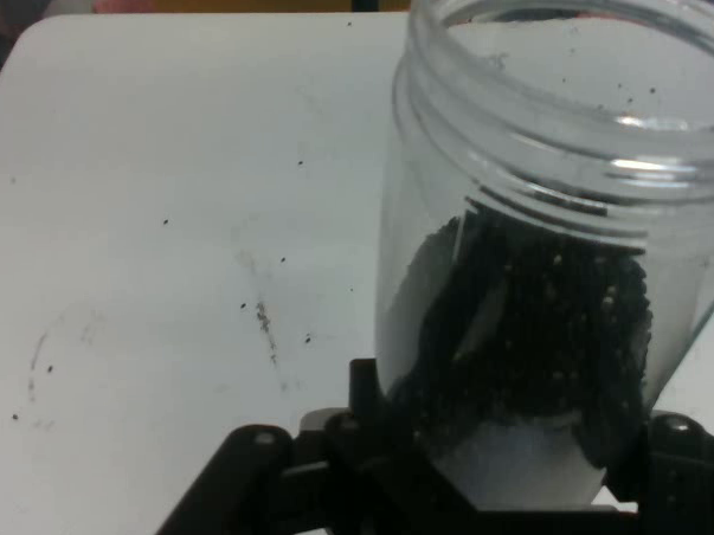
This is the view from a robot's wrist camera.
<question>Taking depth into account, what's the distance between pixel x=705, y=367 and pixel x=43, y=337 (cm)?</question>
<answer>approximately 33.2cm</answer>
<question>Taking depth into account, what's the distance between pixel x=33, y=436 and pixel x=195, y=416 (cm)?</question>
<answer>approximately 7.6cm</answer>
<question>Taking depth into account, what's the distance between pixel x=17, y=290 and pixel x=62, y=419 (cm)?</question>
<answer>approximately 8.9cm</answer>
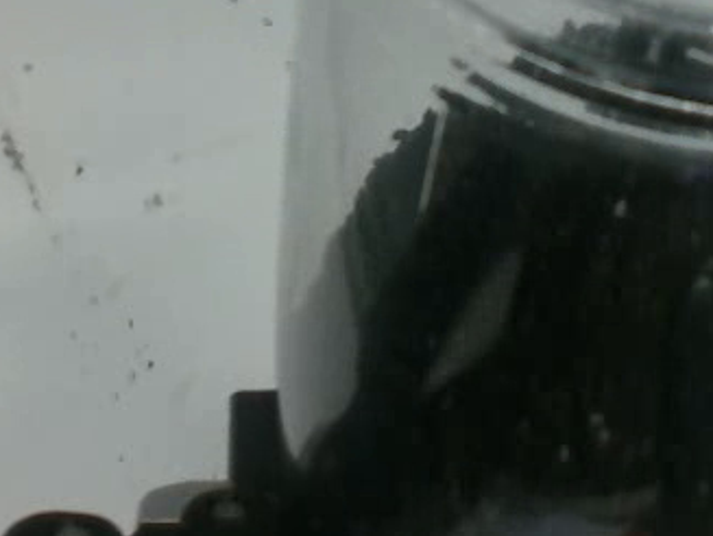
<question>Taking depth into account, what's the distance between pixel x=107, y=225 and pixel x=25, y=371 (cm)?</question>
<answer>approximately 5.9cm</answer>
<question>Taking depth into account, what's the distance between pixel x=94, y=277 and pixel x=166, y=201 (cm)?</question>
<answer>approximately 3.7cm</answer>
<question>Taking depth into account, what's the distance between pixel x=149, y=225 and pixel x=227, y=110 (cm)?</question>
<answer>approximately 5.4cm</answer>
